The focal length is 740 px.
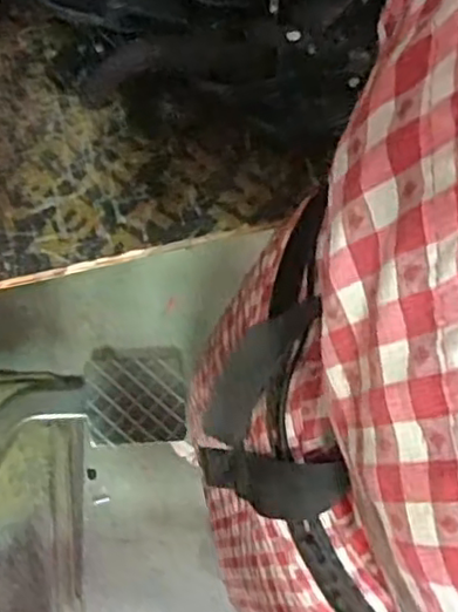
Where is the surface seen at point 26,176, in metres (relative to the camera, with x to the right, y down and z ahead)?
(-0.154, -0.096, 0.560)

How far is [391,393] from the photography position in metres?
0.197

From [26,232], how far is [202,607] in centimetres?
81.7

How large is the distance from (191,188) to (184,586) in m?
0.804

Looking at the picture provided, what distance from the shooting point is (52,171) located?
56.3 cm

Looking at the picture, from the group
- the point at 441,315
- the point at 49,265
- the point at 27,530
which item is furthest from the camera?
the point at 27,530

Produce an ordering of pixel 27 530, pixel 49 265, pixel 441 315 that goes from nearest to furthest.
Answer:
pixel 441 315 → pixel 49 265 → pixel 27 530

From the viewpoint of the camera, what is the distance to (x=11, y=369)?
1228mm

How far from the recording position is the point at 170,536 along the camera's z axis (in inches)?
46.41

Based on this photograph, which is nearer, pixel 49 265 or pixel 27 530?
pixel 49 265

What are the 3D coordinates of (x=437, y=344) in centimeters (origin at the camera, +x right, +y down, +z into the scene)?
(4.8, 1.0, 18.2)

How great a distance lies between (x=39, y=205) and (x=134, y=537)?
0.766 m

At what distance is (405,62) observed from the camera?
0.198 metres

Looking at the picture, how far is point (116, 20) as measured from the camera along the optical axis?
0.529m

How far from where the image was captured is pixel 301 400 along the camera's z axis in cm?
37.2

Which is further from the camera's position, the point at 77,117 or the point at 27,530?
the point at 27,530

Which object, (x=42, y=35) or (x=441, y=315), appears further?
(x=42, y=35)

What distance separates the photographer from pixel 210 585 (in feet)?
3.815

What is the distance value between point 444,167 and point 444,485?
0.241 feet

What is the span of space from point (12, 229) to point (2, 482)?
0.652 metres

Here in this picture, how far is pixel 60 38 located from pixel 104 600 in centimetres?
87.8

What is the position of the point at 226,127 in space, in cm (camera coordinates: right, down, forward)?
(-0.4, -12.8, 56.8)

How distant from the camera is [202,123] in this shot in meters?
0.565
